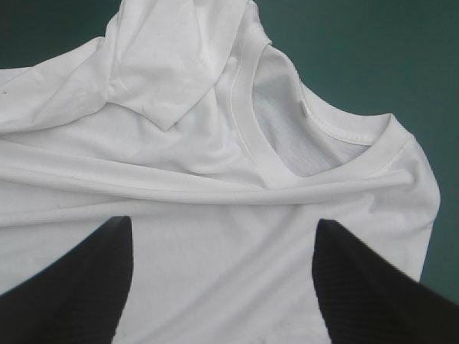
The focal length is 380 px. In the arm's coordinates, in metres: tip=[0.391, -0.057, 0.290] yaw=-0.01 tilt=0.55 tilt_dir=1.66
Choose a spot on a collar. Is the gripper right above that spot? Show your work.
Collar: pixel (312, 144)
Spot straight below the gripper: (233, 227)
Offset right in the image ≈ 0.069 m
Offset up in the image ≈ 0.075 m
Image right, in the arm's axes = (cos(yaw), sin(yaw)) = (cos(-0.01), sin(-0.01)) = (1.000, -0.010)
Image up, in the arm's axes = (-sin(yaw), cos(yaw)) = (0.010, 1.000)
Move = offset right × image right + offset up × image up = 0.069 × (1.000, -0.010) + 0.075 × (0.010, 1.000) = (0.070, 0.074) m
Target = tip + move = (0.391, -0.057) + (0.070, 0.074) = (0.461, 0.017) m
Length of the move = √(0.070² + 0.074²) = 0.102 m
Lined up (within 0.02 m)? 0.102 ≥ 0.02, so no
